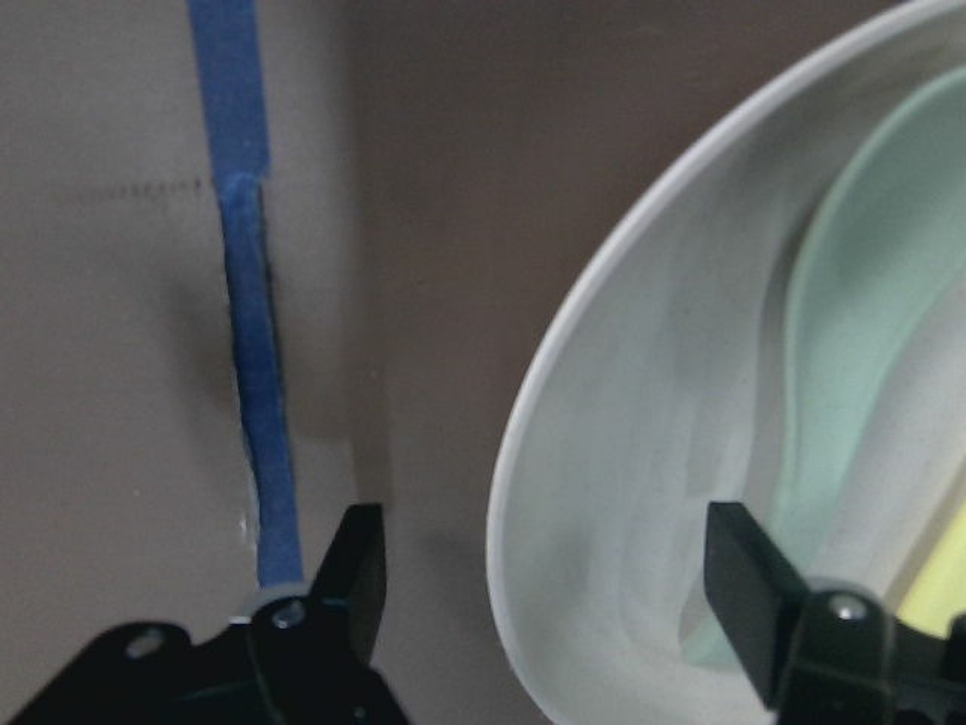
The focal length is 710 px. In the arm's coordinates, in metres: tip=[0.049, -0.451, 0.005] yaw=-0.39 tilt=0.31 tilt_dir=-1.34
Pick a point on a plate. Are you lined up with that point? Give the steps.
Plate: pixel (634, 499)
Spot straight below the gripper: (539, 514)
Error right in the image ≈ 0.024 m
Error up in the image ≈ -0.001 m
Image right, in the arm's axes = (cos(yaw), sin(yaw)) = (cos(-0.39), sin(-0.39)) = (0.925, -0.380)
Image up, in the arm's axes = (-sin(yaw), cos(yaw)) = (0.380, 0.925)
Move = error right * image right + error up * image up = 0.024 * (0.925, -0.380) + (-0.001) * (0.380, 0.925) = (0.022, -0.010) m
New position = tip + move = (0.049, -0.451) + (0.022, -0.010) = (0.071, -0.461) m
Length of the move = sqrt(0.022^2 + (-0.010)^2) = 0.024 m
Lined up (within 0.02 m)? 0.024 >= 0.02, so no
